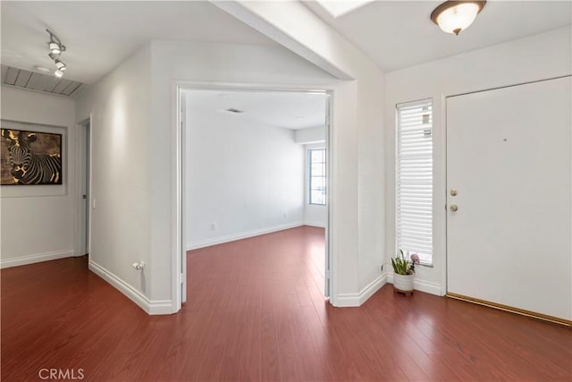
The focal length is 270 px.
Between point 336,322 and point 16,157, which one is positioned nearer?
point 336,322

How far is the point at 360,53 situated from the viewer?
8.87ft

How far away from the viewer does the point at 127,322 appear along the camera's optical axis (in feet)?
7.68

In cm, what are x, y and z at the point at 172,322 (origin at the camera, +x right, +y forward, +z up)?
(-99, 233, -114)

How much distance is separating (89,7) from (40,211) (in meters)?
3.42

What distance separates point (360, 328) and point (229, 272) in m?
1.98

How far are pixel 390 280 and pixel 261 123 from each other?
4.32 metres

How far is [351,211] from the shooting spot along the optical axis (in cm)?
269

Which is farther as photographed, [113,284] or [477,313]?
[113,284]

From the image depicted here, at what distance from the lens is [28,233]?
3.92 meters

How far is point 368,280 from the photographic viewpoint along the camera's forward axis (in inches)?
114

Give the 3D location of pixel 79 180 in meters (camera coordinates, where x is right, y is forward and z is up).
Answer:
(-3.30, 4.31, 0.17)

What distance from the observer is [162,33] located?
2361mm

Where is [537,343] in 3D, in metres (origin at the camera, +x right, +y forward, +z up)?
(1.89, 2.03, -1.15)

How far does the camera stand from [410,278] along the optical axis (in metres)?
2.92

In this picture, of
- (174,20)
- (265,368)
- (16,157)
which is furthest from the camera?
(16,157)

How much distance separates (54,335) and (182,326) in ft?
3.21

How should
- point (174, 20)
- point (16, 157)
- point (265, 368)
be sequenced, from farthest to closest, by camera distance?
point (16, 157)
point (174, 20)
point (265, 368)

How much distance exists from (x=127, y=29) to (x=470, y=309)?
4.04 m

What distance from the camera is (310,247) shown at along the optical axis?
5074 mm

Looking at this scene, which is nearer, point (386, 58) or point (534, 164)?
point (534, 164)

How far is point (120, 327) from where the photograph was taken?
7.39 ft

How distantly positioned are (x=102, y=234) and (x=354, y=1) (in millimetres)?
3739
